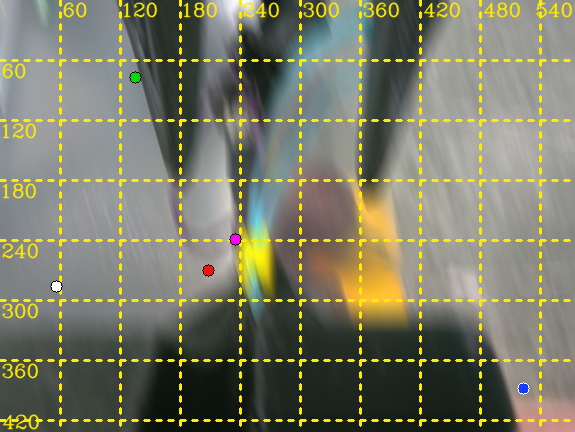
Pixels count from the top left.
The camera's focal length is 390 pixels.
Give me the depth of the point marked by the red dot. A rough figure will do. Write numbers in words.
Forty-five centimetres
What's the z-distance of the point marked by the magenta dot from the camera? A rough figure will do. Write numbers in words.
Forty-five centimetres
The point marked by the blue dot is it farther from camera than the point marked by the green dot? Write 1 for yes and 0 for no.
0
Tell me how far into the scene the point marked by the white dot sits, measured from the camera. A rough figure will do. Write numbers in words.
Forty-nine centimetres
